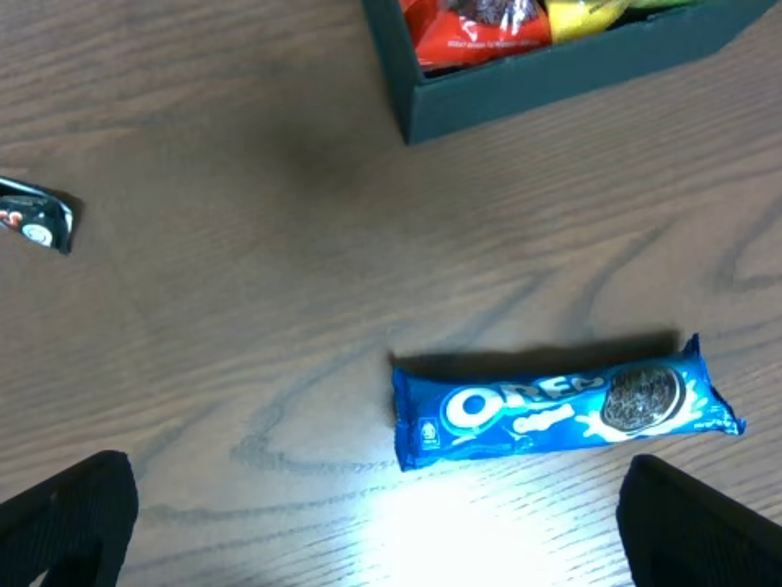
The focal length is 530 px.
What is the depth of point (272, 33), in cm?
33.7
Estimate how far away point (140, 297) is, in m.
0.33
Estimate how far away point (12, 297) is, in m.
0.33
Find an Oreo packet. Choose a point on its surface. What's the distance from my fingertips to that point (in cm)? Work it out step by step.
Where the fingertips would meet: at (367, 481), depth ≈ 9.5 cm
Oreo packet: at (645, 398), depth ≈ 27.3 cm
Ahead = object depth - fingertip depth = 27.3 - 9.5 = 17.8 cm
Right of the fingertips ≈ 14.3 cm
Down from the fingertips ≈ 2.1 cm
Total distance = √(ahead² + right² + down²) = √(17.8² + 14.3² + 2.1²) = 22.9 cm
